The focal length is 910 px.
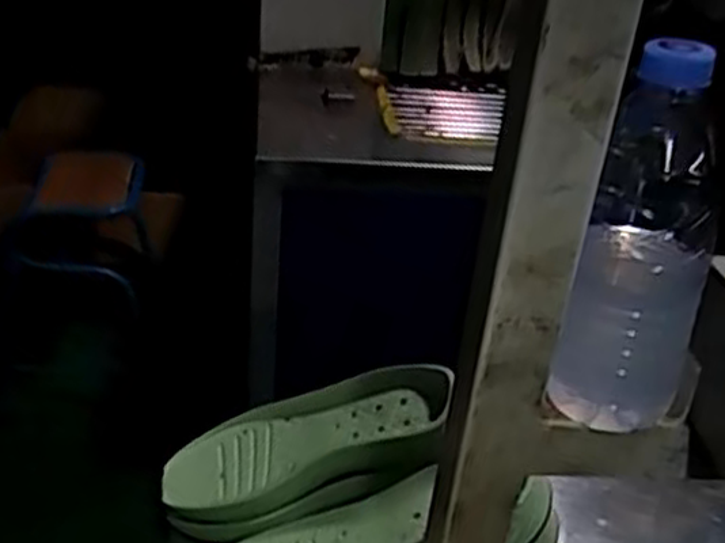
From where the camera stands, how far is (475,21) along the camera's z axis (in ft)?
6.789

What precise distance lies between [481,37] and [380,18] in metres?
0.370

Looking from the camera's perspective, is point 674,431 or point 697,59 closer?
point 697,59

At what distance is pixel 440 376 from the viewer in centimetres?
74.6

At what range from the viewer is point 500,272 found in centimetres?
43.5

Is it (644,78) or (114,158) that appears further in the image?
(114,158)

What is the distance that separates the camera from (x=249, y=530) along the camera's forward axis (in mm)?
713

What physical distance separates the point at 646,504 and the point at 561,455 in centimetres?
41.5

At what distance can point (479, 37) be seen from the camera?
205.6 cm

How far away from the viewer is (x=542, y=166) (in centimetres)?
40.3

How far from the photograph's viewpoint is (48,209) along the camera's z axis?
2.108 meters

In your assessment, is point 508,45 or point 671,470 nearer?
point 671,470

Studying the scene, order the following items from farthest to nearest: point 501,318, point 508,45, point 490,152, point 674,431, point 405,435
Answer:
point 508,45
point 490,152
point 405,435
point 674,431
point 501,318

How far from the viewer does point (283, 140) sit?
5.668 ft

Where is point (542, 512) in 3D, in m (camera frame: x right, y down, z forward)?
(0.126, 0.169, 0.638)

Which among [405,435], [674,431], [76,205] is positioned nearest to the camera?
[674,431]

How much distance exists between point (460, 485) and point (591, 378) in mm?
95

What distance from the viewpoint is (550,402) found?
0.486 m

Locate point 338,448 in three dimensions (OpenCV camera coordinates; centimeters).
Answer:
(-1.9, 14.2, 73.3)

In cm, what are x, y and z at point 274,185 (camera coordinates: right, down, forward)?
(-15.0, -14.8, 157.1)

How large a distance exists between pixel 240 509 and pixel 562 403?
0.330 meters

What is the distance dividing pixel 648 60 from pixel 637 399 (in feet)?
0.549
